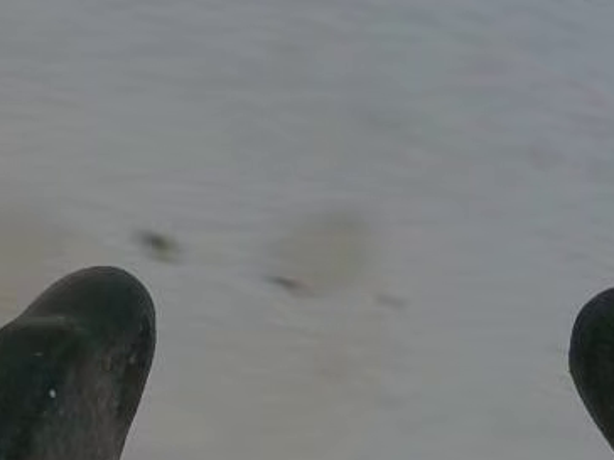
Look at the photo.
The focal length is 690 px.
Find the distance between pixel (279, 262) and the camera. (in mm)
I'd say 176 mm.
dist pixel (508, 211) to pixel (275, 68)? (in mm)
About 68 mm apart.
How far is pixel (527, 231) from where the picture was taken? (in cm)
The camera is 17.5 cm from pixel (527, 231).
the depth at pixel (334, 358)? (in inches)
Roughly 7.5 in.
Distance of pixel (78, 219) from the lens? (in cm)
The camera is 16.5 cm from pixel (78, 219).
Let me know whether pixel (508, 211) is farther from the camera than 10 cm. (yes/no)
yes
